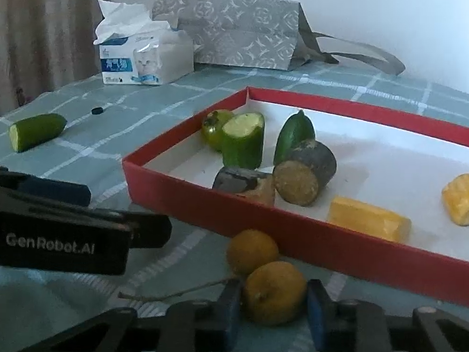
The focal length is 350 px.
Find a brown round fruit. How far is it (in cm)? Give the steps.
Position in the image: (274, 290)
Opposite edges: (275, 261), (275, 325)
Size in pixels = 325 − 261 = 64 px
True size ≈ 2.7 cm
Distance = focal length × true size / size in pixels = 350 × 2.7 / 64 = 14.8 cm
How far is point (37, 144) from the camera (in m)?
0.325
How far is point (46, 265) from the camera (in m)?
0.103
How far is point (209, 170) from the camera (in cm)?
27.6
